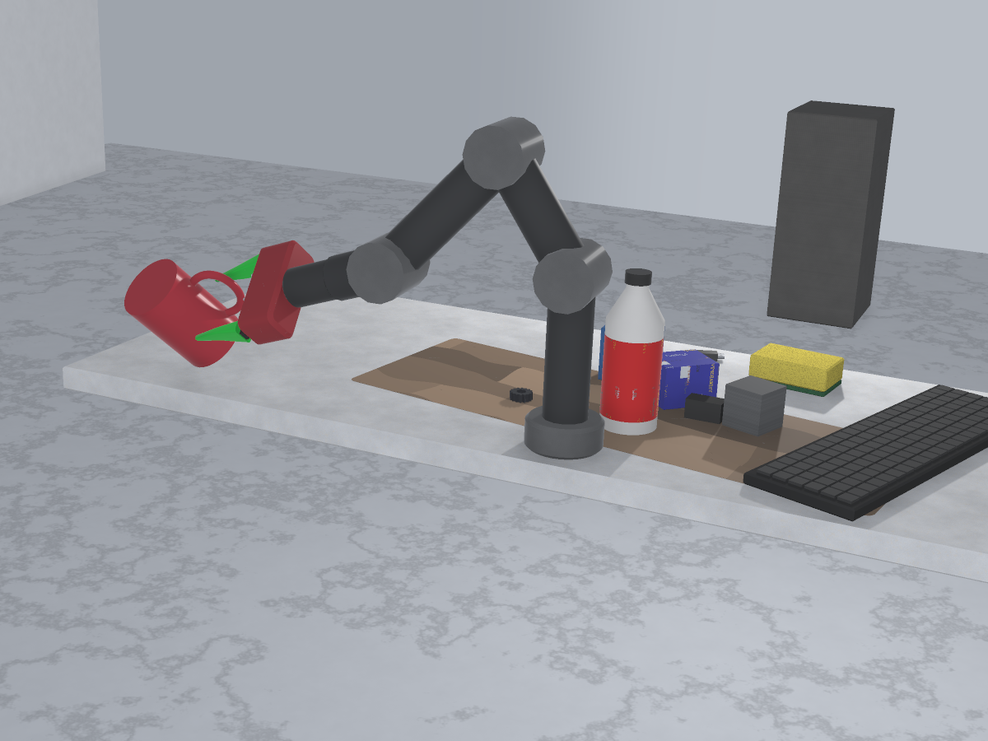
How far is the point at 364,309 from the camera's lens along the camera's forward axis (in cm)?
205.6

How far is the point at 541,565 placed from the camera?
295.7 cm

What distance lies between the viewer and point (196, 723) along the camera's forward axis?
2350 millimetres

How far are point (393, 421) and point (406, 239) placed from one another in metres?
0.232

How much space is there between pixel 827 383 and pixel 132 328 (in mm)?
3078

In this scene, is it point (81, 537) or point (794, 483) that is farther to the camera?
point (81, 537)

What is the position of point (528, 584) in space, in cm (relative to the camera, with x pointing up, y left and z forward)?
(-43.2, -7.1, 287.0)

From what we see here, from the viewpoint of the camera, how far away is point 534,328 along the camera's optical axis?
199.8 cm

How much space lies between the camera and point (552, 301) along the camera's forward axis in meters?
1.488

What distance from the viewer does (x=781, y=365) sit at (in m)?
1.783

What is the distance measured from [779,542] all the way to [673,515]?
1705 mm

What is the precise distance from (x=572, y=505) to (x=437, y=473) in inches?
13.97

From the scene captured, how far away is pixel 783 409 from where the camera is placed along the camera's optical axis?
164.9 cm

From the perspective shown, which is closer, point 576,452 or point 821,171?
point 576,452

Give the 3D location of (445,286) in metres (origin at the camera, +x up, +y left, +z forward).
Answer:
(0.299, 0.174, 5.042)

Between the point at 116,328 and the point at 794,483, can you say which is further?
the point at 116,328

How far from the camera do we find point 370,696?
96.37 inches
